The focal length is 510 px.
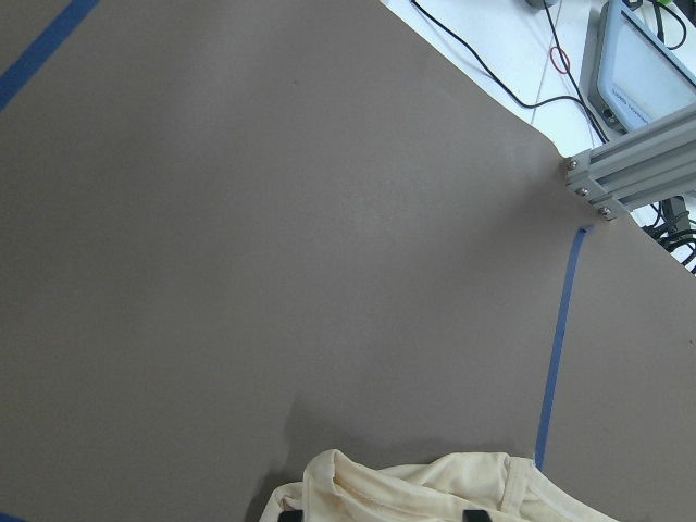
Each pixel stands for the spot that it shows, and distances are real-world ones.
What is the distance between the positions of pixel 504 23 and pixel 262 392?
0.597m

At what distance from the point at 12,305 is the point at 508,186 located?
0.355 metres

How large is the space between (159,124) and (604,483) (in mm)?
412

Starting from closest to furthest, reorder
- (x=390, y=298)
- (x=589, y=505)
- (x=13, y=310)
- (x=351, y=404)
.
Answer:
1. (x=13, y=310)
2. (x=351, y=404)
3. (x=390, y=298)
4. (x=589, y=505)

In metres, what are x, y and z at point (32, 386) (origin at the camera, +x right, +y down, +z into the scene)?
(-0.141, 0.054, 0.224)

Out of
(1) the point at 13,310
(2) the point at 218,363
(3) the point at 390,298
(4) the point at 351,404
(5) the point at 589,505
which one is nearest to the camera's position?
(1) the point at 13,310

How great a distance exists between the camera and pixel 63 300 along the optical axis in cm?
23.8

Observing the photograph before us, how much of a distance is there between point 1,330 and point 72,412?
0.157 ft

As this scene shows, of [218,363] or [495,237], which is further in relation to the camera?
[495,237]

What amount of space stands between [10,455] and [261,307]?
133 mm

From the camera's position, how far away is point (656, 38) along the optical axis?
2.641ft

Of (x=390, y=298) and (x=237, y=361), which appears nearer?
(x=237, y=361)

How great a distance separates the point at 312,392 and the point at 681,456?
37.5 centimetres

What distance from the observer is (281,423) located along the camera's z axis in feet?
0.909

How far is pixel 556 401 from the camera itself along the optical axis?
391 millimetres

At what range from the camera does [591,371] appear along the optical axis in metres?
0.420

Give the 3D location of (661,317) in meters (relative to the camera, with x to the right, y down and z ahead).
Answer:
(0.307, 0.052, 0.495)

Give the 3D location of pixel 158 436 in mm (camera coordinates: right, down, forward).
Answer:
(-92, 84, 245)

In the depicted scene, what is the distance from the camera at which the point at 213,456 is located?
0.838ft

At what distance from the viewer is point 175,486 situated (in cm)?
24.4

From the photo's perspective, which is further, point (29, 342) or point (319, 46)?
point (319, 46)

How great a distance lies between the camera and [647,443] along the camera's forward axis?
435 mm

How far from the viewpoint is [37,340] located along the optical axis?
22.9 cm
